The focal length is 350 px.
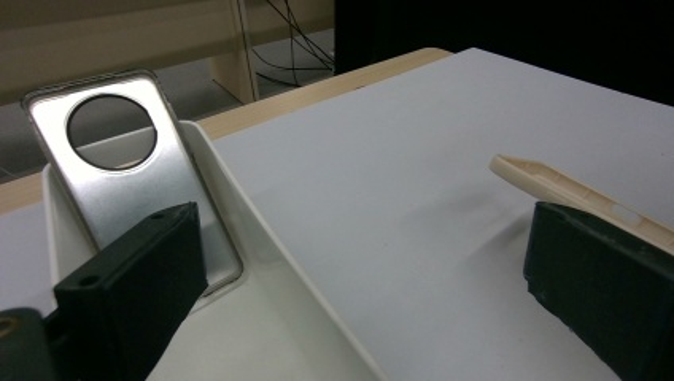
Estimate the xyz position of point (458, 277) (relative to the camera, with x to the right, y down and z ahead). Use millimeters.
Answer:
(92, 65, 261)

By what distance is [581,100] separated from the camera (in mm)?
473

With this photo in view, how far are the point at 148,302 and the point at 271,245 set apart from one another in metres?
0.103

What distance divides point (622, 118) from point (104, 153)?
0.561 meters

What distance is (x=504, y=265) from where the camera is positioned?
10.54 inches

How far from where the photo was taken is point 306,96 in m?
0.544

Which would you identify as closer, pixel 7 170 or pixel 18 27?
pixel 18 27

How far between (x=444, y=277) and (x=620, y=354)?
0.648 ft

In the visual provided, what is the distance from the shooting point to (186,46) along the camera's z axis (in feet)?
4.894

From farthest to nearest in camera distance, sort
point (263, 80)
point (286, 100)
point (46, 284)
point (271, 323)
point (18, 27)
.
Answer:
point (263, 80), point (18, 27), point (286, 100), point (46, 284), point (271, 323)

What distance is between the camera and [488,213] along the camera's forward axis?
0.313 metres

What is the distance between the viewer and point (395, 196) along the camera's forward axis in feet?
1.086

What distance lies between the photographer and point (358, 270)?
26.6cm

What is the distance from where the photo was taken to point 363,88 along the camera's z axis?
516 millimetres

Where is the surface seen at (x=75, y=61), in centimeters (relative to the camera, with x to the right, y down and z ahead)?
(-99.1, -49.4, 129.8)

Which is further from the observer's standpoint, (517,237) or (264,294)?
(517,237)

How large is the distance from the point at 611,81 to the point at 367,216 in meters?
0.965
